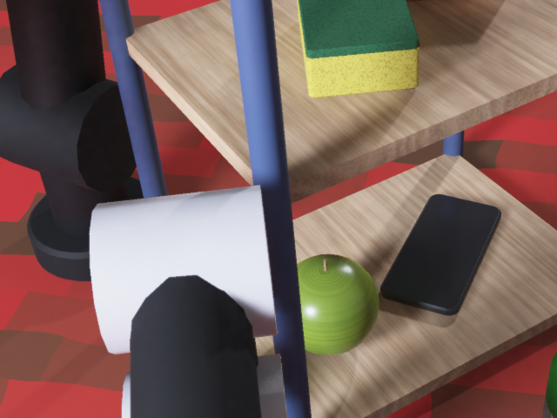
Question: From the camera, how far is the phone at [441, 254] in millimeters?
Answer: 791

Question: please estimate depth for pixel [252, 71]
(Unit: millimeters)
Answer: 448

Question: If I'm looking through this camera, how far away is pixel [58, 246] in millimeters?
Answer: 821

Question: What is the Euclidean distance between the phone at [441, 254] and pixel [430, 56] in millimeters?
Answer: 236

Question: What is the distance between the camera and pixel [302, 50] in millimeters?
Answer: 624

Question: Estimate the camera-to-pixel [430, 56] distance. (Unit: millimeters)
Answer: 605

